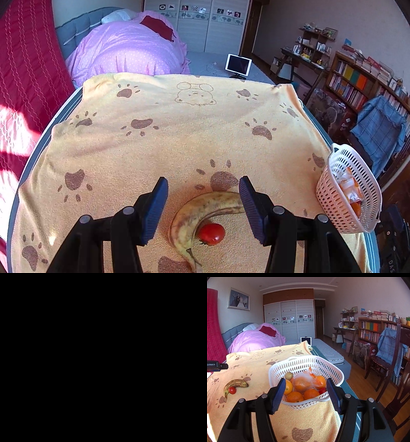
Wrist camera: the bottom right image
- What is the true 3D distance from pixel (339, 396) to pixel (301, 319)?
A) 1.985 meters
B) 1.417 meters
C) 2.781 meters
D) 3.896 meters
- D) 3.896 meters
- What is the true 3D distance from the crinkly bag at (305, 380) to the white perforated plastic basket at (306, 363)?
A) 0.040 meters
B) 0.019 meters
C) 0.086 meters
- C) 0.086 meters
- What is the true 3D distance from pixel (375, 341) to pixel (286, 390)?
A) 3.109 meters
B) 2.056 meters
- B) 2.056 meters
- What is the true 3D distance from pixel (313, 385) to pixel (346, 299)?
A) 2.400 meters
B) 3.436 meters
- B) 3.436 meters
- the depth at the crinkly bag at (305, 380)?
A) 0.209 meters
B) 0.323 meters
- A) 0.209 meters
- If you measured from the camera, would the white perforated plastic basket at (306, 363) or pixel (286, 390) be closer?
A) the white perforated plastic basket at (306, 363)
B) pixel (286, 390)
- B) pixel (286, 390)
